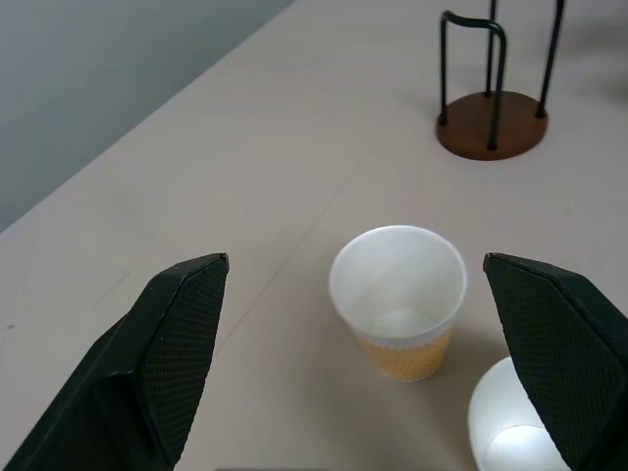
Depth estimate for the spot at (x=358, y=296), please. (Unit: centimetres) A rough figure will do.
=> 23 centimetres
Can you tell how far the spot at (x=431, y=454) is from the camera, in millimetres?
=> 225 millimetres
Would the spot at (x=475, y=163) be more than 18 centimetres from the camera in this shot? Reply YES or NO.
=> YES
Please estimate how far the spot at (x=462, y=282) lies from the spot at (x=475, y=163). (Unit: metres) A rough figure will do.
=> 0.20 metres
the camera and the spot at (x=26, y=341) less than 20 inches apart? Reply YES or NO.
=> YES
